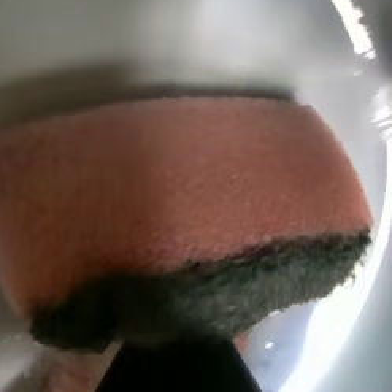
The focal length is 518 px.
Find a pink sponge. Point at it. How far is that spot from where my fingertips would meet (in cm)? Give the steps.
Where the fingertips would meet: at (173, 331), depth ≈ 9.5 cm
Pink sponge: at (169, 219), depth ≈ 7.0 cm
Forward = object depth − fingertip depth = 7.0 − 9.5 = -2.5 cm
Right of the fingertips ≈ 0.0 cm
Down from the fingertips ≈ -2.4 cm
Straight-line distance = √(forward² + right² + down²) = √((-2.5)² + 0.0² + (-2.4)²) = 3.5 cm
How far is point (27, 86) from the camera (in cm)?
7.3
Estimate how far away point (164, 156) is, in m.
0.074
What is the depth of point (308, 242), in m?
0.074
